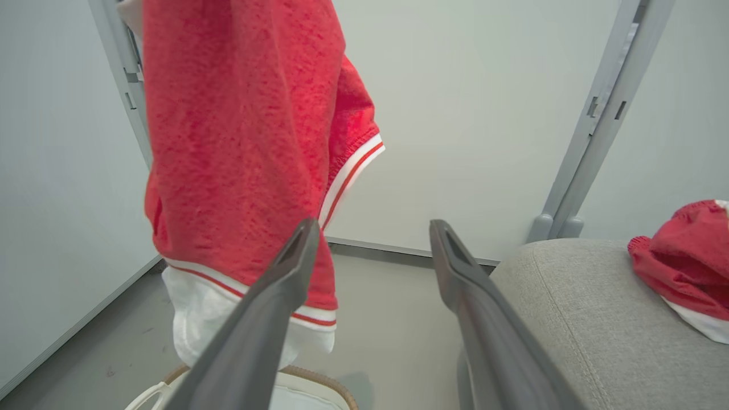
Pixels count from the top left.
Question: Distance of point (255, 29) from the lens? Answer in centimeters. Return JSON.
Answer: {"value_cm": 10.9}

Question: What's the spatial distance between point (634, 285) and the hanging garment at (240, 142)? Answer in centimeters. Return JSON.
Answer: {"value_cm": 41.2}

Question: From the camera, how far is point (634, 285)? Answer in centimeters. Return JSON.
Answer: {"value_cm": 29.6}

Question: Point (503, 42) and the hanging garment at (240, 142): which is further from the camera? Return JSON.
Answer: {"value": "point (503, 42)"}

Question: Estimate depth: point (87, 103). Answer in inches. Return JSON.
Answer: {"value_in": 19.5}

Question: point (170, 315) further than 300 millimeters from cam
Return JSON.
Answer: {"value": true}

